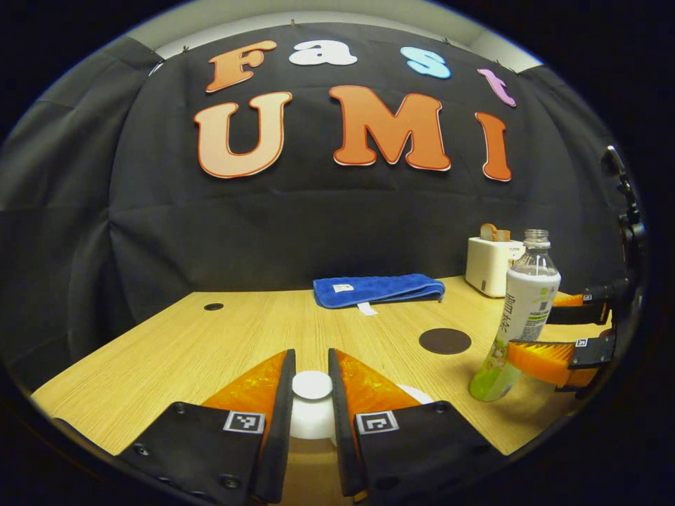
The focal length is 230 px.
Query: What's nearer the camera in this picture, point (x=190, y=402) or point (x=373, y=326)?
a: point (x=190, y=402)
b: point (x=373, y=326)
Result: a
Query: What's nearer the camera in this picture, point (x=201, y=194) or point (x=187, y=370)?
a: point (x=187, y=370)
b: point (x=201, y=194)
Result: a
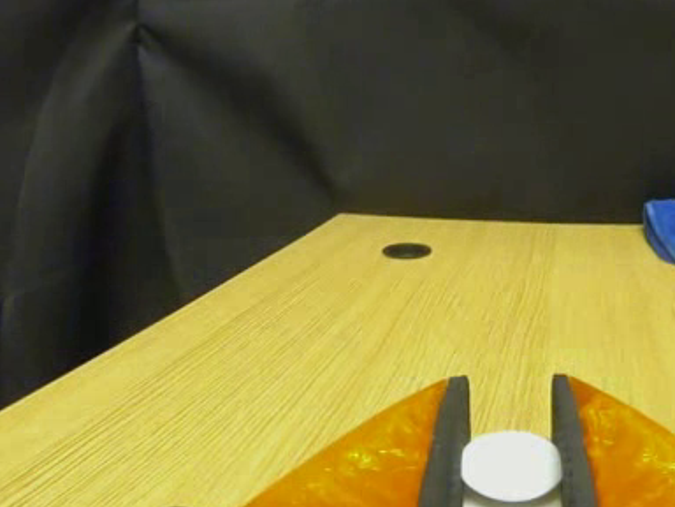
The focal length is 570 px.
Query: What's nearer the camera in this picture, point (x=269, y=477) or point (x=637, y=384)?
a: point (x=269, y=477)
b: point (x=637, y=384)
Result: a
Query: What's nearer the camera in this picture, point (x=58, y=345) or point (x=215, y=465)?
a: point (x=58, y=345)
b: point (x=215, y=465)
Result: b
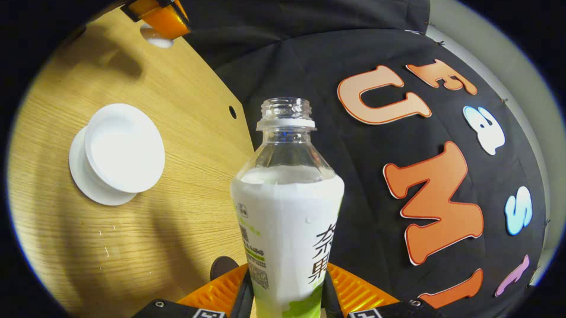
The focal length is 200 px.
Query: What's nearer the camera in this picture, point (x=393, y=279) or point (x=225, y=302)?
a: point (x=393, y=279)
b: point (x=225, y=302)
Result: b
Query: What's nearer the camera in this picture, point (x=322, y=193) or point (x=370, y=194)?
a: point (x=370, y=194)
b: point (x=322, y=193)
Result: b
